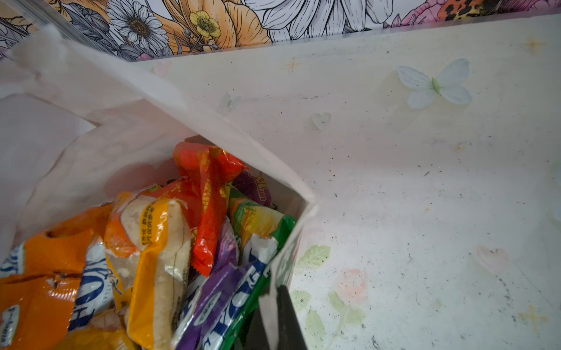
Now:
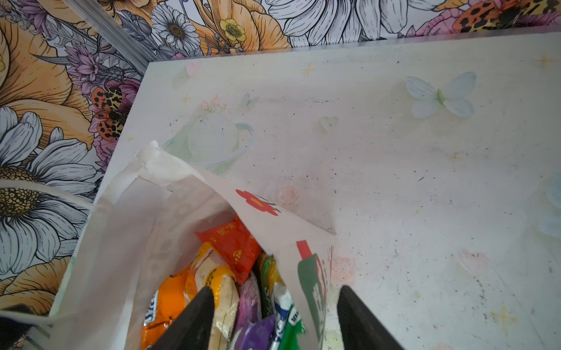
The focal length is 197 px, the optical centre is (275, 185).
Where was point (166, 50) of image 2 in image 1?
[129, 50]
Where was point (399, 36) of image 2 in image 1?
[384, 26]
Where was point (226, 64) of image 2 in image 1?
[200, 63]
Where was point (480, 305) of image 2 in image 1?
[506, 307]
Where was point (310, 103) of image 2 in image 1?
[298, 100]
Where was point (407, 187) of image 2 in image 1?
[413, 184]
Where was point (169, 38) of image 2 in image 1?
[131, 35]
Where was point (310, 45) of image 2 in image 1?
[292, 38]
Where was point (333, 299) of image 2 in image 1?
[346, 318]
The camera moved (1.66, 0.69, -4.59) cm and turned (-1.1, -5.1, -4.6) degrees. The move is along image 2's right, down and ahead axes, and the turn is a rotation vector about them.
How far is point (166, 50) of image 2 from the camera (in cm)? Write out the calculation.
Same point in image 1: (129, 50)
Lens distortion: small, but non-square pixels can throw off triangulation
Depth ≈ 60.1 cm
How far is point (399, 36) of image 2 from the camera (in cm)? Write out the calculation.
Same point in image 1: (384, 26)
Lens distortion: small, but non-square pixels can throw off triangulation
Depth ≈ 40.9 cm
